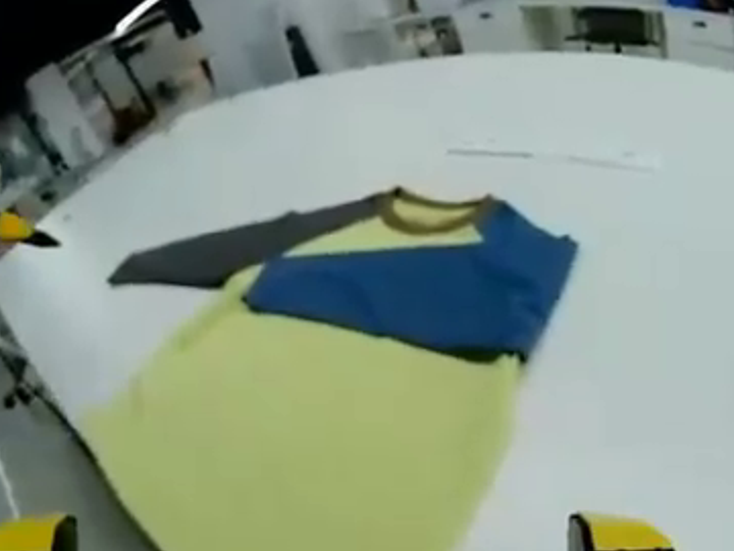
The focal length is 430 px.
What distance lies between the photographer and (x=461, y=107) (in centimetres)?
73.1

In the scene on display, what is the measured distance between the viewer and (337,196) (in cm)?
58.1

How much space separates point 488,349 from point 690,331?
16.7cm

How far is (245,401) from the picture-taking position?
34.1 centimetres

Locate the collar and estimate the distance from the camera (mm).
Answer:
[418, 211], 485 mm

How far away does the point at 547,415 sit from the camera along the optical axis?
25.6 cm

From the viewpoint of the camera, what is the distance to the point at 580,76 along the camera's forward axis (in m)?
0.736

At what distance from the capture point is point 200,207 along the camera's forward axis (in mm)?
734

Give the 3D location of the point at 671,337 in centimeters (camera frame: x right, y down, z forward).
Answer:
(23.1, 3.7, 26.5)

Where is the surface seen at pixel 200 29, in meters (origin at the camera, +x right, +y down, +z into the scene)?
(-1.307, -2.120, 3.031)

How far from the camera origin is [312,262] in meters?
0.466

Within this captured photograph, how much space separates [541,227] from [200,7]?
139.17 inches

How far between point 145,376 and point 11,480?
241mm

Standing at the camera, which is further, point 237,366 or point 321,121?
point 321,121

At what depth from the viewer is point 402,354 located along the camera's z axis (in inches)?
13.08

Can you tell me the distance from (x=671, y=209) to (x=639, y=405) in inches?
9.79

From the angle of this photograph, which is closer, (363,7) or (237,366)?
(237,366)

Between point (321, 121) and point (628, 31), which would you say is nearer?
point (321, 121)
